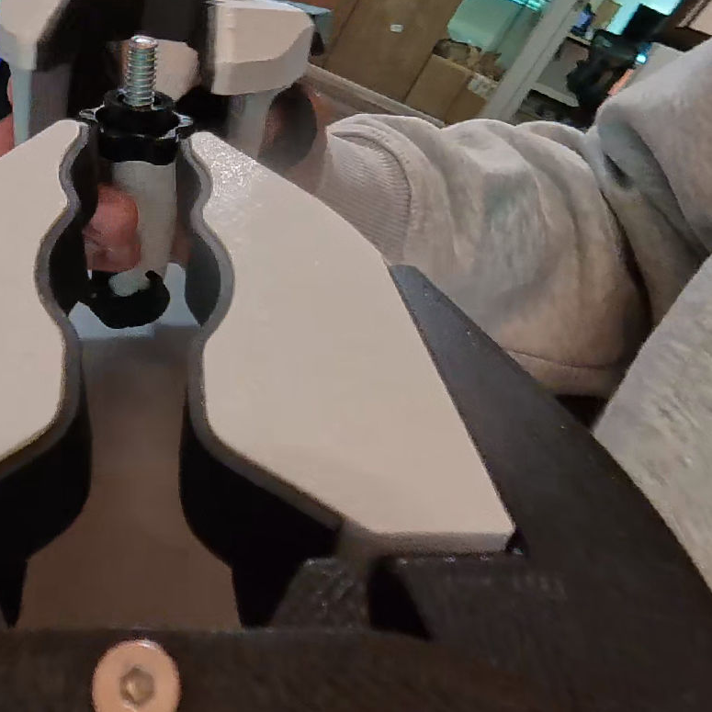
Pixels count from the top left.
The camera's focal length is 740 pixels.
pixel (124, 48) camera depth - 19.6 cm
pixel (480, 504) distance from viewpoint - 7.6 cm
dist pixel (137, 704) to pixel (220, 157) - 7.7 cm
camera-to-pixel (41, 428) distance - 7.0 cm
